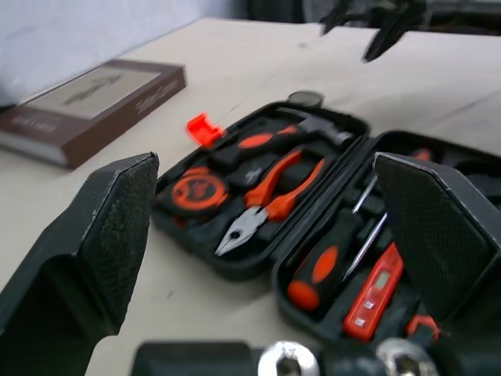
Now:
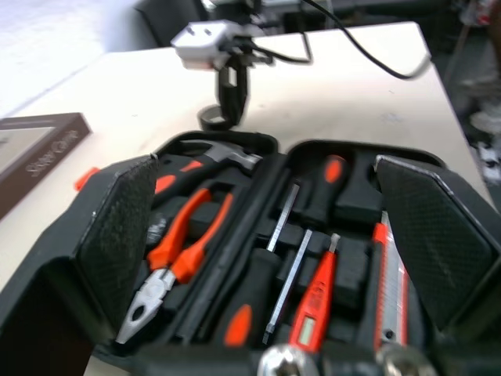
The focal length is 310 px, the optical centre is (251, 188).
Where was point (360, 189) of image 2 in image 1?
hidden
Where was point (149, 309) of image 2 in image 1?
[245, 234]
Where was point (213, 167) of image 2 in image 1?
[304, 136]
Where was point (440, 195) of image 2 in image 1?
on the gripper
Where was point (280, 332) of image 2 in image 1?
[355, 279]
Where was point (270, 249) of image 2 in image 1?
[354, 212]
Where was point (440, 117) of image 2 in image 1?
out of view
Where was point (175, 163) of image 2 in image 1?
[270, 125]
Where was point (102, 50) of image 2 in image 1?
[202, 14]
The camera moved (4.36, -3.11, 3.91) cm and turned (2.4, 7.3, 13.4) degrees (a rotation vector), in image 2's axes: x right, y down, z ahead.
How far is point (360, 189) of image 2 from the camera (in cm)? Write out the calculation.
In image 1: hidden, so can't triangulate
Estimated depth ≈ 25.9 cm
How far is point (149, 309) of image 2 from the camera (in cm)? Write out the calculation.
In image 1: (245, 234)
Lens distortion: small
Without the rotation = (245, 234) rotated by (-2.4, -7.3, -13.4) degrees = (218, 252)
Shift in x = 218 − 149 = 69 px
Pixels from centre = 218 − 251 = -33 px
Depth = (focal length × move right − pixels from centre × move ahead) / shift = (310 × 4.36 − (-33) × 3.91) / 69 = (1351.6 − (-129.03)) / 69 = 1480.63 / 69 = 21.5 cm
